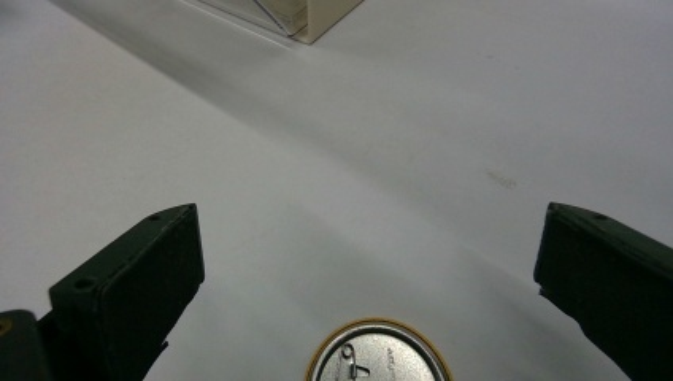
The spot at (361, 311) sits 0.114 m from the camera.
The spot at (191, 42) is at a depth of 0.215 m.
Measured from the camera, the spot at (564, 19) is 0.180 m away.
